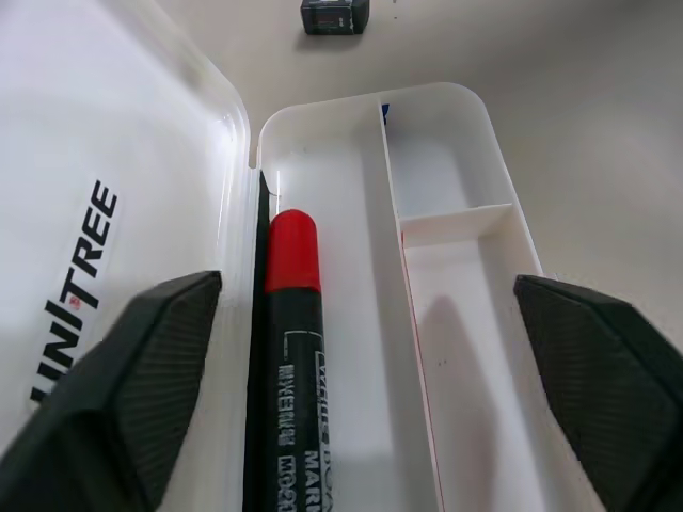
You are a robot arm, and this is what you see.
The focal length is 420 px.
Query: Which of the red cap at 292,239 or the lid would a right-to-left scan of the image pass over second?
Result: the lid
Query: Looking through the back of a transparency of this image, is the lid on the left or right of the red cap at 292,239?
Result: right
